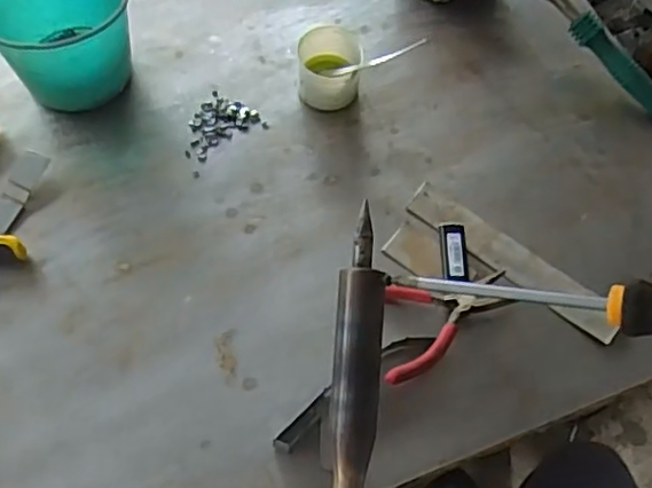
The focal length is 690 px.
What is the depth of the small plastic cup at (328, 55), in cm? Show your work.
Opposite edges: (330, 24), (330, 111)
Actual size ~ 8.8 cm
Size in pixels = 111 - 24 = 87 px
Depth = focal length * actual size / size in pixels = 690 * 8.8 / 87 = 69.8 cm
